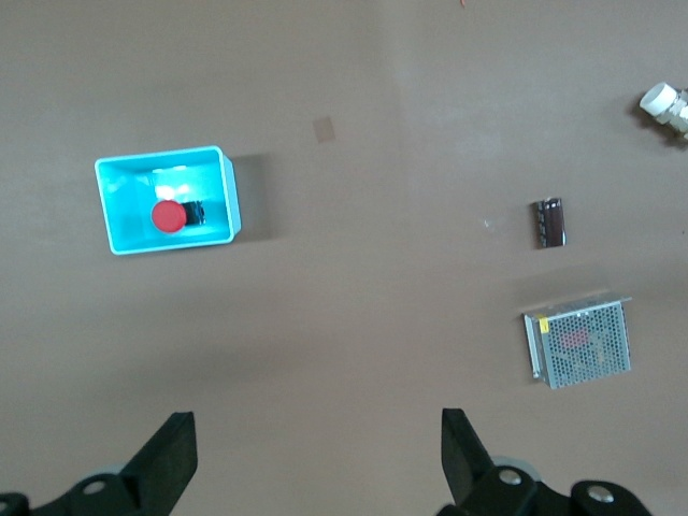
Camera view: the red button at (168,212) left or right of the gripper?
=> Left.
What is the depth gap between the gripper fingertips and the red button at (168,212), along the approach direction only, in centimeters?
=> 30.8 cm.
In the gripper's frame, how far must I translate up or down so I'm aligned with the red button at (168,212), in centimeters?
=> Up: 9.2 cm.
